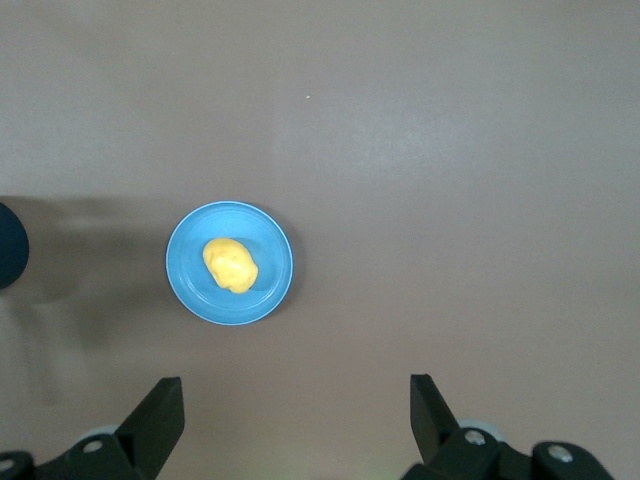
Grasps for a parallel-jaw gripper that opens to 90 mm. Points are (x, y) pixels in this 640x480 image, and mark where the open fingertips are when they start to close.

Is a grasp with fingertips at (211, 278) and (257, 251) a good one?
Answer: Yes

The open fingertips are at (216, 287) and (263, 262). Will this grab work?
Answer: Yes

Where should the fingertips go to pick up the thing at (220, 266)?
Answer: [[209, 274], [257, 251]]

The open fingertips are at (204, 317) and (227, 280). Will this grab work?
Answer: No

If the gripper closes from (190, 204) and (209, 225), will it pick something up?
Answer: Yes

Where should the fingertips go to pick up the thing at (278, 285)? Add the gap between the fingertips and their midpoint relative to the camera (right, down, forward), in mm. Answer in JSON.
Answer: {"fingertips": [[191, 321], [218, 286]], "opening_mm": 76, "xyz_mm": [-193, 102, 631]}

